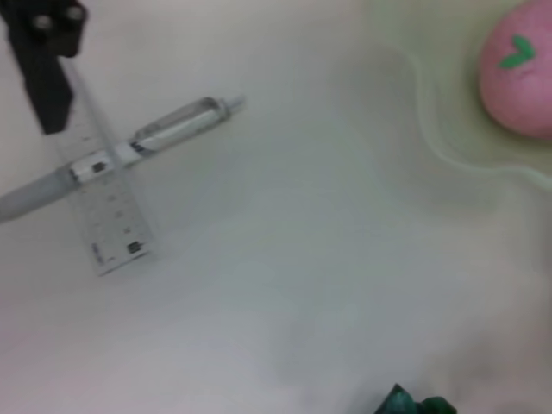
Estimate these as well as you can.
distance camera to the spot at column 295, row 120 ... 28.0 centimeters
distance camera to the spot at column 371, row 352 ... 23.5 centimeters
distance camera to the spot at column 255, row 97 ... 28.6 centimeters
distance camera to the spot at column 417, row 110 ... 28.1 centimeters
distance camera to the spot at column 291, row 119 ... 28.0 centimeters
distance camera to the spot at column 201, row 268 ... 25.0 centimeters
